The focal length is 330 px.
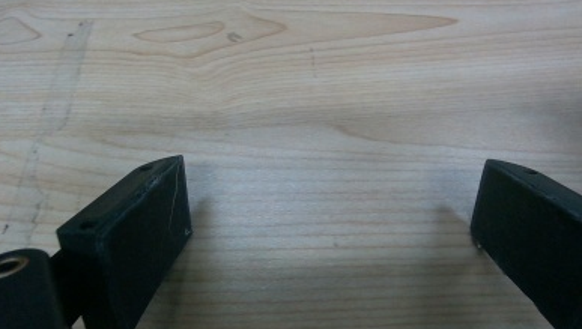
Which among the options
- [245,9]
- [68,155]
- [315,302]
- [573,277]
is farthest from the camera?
[245,9]

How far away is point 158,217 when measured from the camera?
0.247 ft

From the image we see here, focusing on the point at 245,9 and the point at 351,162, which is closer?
the point at 351,162

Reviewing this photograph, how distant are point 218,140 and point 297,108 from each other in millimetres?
29

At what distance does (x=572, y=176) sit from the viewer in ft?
0.34

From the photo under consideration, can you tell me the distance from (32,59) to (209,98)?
74 millimetres

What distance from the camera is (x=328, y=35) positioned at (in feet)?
0.43

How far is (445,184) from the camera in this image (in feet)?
0.34

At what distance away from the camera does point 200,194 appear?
0.10 metres

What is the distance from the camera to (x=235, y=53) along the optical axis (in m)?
0.13

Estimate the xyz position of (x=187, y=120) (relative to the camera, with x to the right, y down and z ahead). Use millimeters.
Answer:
(-36, -15, 116)

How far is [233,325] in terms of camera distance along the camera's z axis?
88 millimetres

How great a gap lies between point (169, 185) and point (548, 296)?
87 millimetres

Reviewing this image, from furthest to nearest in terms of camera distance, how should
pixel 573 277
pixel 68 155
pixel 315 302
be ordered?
pixel 68 155 > pixel 315 302 > pixel 573 277

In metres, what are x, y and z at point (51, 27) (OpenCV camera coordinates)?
(-0.099, -0.057, 0.137)

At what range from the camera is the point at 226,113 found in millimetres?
117

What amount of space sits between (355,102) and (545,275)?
7.5 centimetres

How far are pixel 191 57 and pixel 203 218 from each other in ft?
0.21

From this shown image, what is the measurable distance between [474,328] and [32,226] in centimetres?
13.1

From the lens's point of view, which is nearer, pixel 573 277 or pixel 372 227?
pixel 573 277

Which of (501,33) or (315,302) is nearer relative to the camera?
(315,302)

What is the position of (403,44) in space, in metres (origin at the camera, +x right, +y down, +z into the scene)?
(0.045, -0.048, 0.129)

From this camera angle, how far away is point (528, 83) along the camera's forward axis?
120 mm
